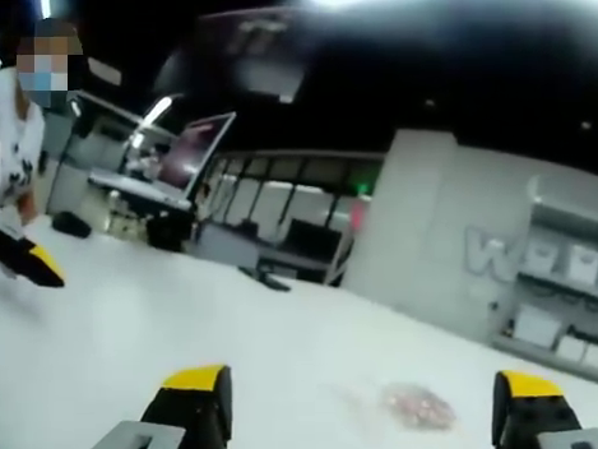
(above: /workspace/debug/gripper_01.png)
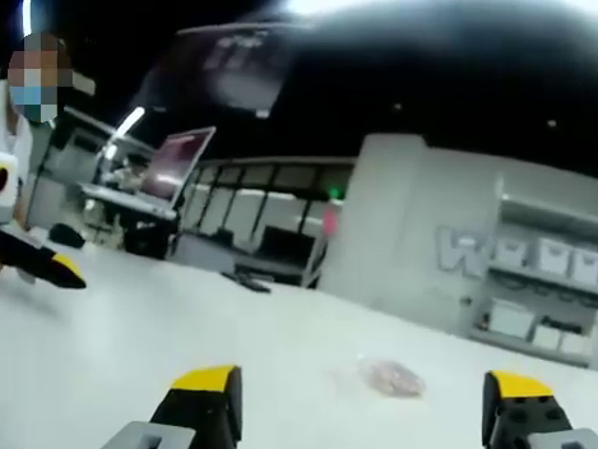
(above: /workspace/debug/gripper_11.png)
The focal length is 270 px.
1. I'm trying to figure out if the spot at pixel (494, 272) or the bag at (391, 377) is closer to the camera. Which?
The bag at (391, 377).
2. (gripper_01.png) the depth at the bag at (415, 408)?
Around 0.8 feet.
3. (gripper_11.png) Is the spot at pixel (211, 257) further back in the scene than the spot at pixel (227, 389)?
Yep.
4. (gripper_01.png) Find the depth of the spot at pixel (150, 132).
Around 17.1 feet.
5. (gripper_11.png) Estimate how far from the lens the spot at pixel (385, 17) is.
Around 6.4 feet.
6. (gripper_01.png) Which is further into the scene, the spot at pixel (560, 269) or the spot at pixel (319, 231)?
The spot at pixel (319, 231).
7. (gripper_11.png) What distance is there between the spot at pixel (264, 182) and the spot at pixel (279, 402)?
Around 16.0 feet.
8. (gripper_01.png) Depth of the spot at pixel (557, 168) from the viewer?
Around 5.9 feet.
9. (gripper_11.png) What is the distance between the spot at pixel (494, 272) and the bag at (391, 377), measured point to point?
Around 7.8 feet.
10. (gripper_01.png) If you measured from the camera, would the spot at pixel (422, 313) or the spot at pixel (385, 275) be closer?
The spot at pixel (422, 313).
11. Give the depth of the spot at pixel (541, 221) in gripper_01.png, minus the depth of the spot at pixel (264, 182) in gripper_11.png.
-10.8 feet.
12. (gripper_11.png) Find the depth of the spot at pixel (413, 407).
Around 0.8 feet.
